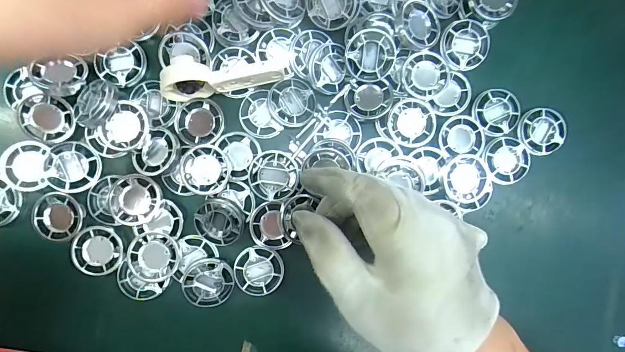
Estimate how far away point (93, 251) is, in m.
0.273
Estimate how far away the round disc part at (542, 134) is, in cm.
29.1
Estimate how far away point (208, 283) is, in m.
0.272
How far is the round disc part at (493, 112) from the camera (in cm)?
29.3
